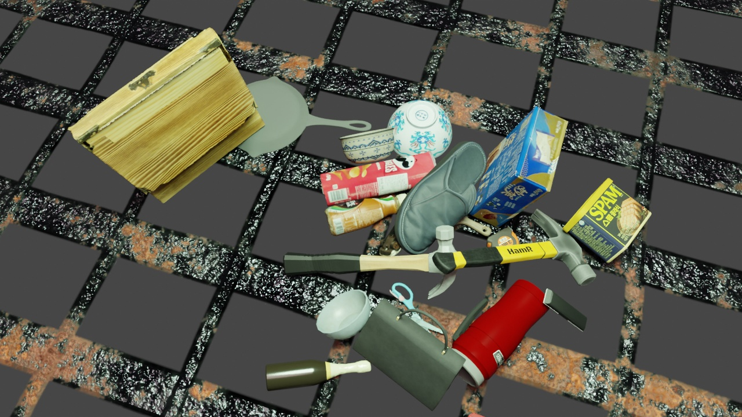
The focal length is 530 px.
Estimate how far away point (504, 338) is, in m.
0.912
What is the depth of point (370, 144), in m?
1.069
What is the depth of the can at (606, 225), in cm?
102.6
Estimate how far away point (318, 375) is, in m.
0.918
